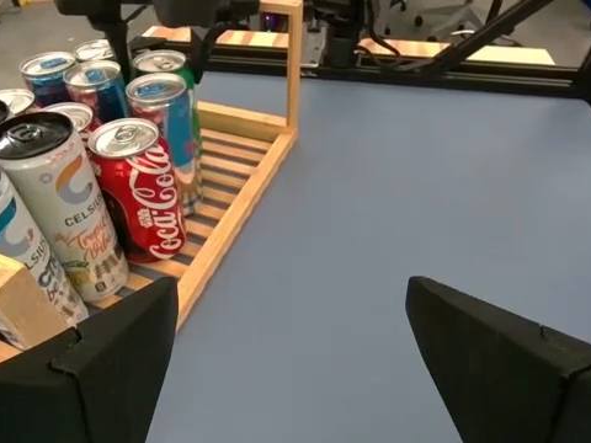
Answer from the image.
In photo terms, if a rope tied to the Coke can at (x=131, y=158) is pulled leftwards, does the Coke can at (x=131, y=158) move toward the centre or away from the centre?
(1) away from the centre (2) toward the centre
1
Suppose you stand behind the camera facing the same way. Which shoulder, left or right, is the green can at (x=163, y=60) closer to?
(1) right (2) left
2
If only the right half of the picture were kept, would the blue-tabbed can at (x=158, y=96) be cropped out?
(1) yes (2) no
1
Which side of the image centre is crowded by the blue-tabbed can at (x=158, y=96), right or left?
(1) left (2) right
1
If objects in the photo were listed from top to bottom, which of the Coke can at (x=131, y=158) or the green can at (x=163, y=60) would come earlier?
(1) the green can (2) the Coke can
1
